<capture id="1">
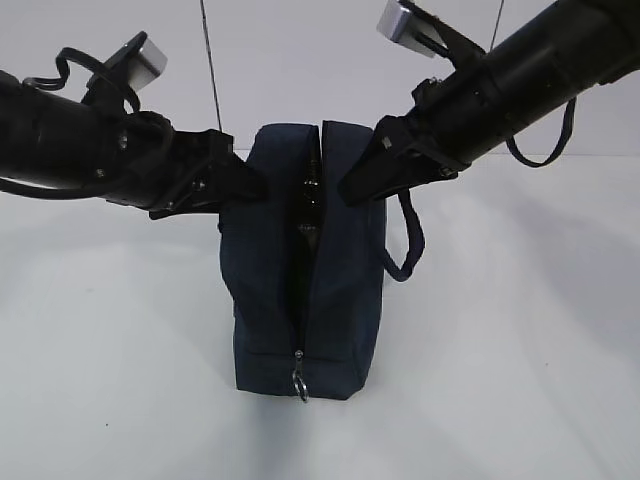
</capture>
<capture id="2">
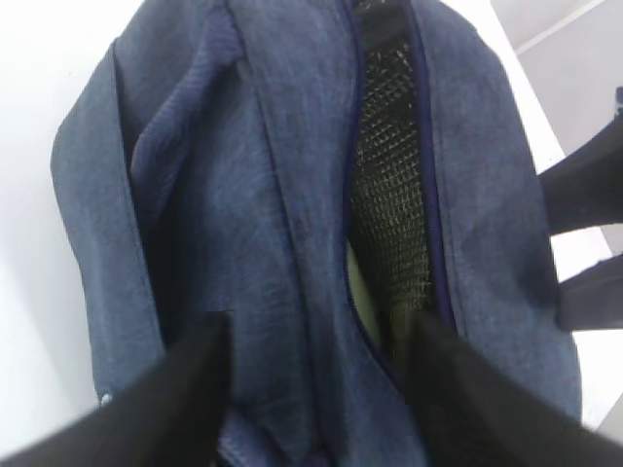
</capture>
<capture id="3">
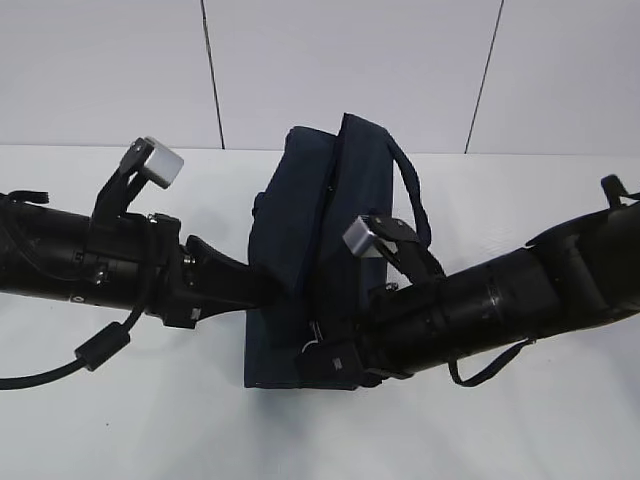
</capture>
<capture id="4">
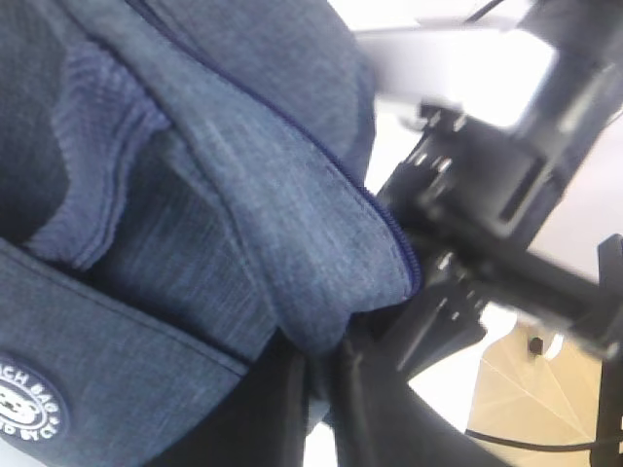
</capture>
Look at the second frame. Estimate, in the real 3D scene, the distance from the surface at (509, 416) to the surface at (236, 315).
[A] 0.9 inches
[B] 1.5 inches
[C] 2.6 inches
[C]
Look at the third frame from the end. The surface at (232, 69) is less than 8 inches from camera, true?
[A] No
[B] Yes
[B]
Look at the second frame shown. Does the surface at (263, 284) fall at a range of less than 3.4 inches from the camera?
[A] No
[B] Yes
[A]
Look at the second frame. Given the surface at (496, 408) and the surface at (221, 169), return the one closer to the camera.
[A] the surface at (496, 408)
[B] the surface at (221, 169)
[A]
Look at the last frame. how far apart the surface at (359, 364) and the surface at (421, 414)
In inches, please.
0.7 inches
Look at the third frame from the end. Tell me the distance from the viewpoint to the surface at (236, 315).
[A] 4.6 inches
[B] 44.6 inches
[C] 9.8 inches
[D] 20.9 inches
[A]
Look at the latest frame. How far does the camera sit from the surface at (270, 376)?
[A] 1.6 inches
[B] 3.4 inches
[B]
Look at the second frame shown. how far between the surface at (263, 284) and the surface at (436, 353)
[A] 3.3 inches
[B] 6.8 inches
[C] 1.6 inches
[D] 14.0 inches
[C]
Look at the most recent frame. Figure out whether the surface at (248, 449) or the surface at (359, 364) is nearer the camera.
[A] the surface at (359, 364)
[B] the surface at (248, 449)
[B]
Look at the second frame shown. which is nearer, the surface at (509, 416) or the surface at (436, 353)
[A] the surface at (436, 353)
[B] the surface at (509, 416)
[B]
